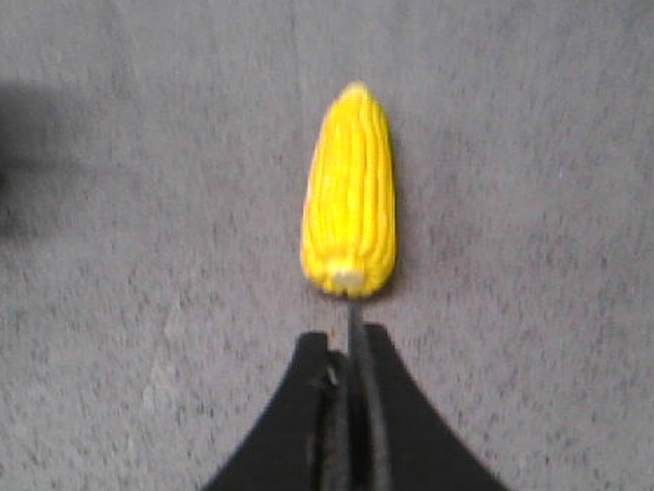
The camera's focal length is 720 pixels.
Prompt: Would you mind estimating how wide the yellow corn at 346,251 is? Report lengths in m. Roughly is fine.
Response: 0.05 meters wide.

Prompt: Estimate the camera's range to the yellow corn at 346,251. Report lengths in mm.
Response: Depth: 370 millimeters.

